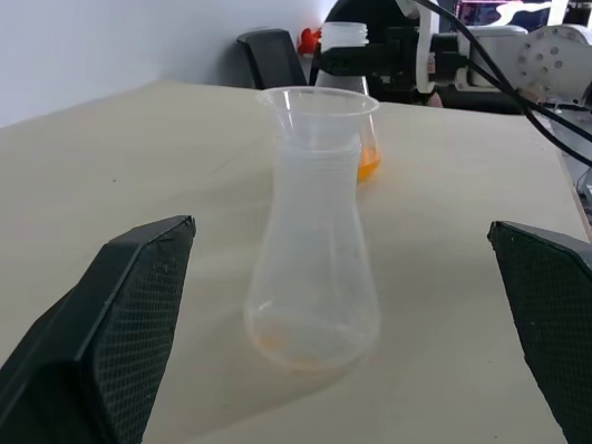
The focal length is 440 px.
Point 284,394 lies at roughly 23.3 cm from the camera.
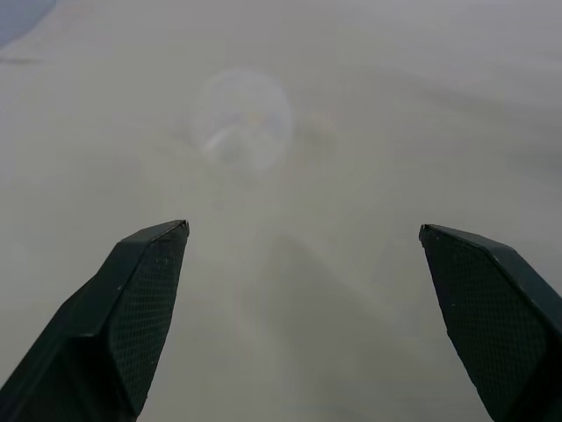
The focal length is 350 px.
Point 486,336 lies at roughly 7.0 cm from the camera.
